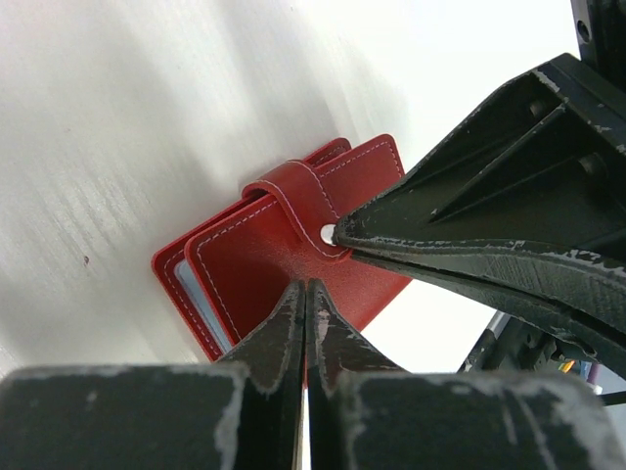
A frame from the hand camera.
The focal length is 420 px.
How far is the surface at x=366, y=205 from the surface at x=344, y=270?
1.2 in
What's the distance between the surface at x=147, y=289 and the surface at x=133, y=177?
1.5 in
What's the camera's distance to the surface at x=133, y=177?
5.4 in
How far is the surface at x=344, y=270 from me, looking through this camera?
6.5 in
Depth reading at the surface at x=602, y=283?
3.0 in
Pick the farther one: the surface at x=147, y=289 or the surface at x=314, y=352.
the surface at x=147, y=289
